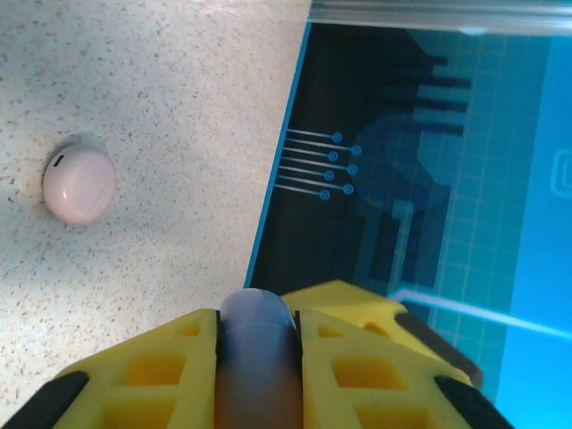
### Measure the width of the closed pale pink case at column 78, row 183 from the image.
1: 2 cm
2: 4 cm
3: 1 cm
2

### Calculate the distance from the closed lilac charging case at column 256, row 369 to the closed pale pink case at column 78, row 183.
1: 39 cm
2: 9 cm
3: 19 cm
3

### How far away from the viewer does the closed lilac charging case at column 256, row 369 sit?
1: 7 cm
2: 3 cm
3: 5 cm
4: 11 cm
1

